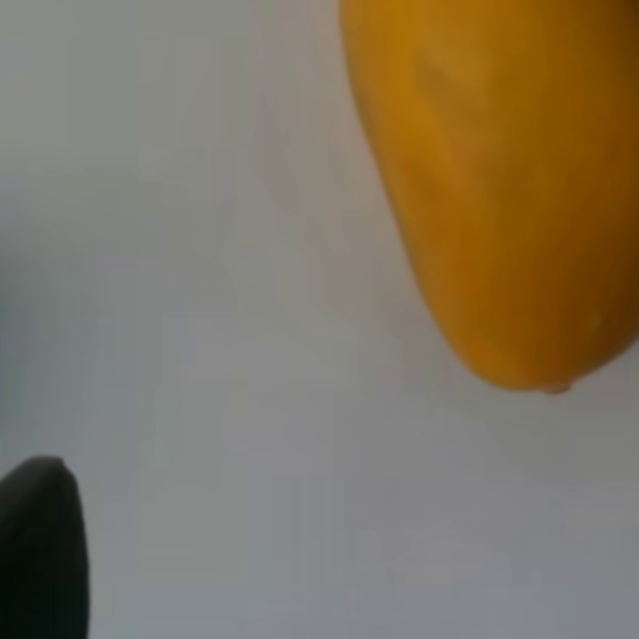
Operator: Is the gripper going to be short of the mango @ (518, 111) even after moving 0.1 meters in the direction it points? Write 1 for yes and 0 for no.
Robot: 0
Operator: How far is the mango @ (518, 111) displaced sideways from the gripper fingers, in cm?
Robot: 2.2 centimeters to the right.
